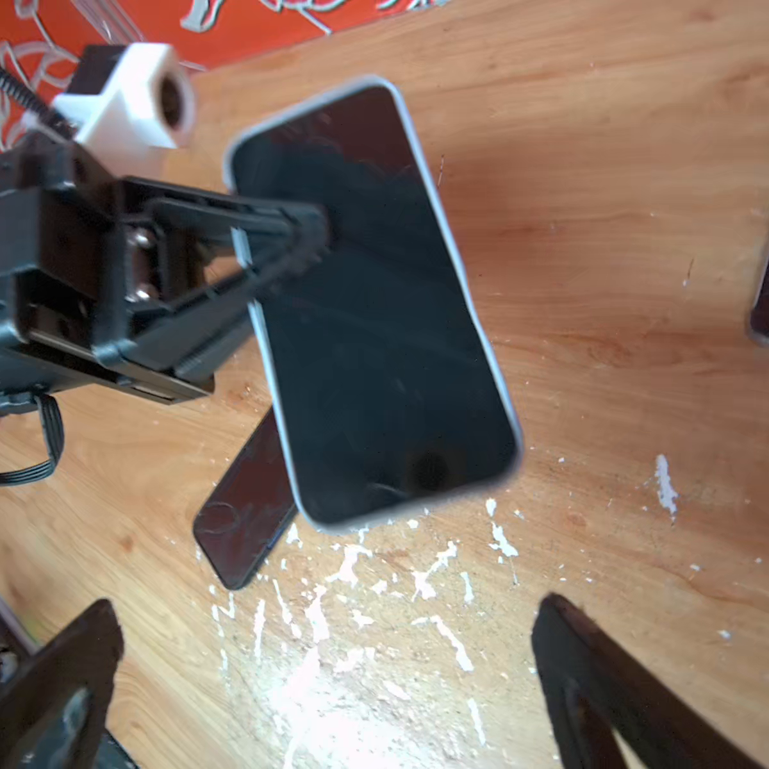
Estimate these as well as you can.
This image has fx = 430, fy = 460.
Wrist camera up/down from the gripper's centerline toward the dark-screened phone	up
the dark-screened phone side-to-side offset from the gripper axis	right: 0.017 meters
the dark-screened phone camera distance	0.148 meters
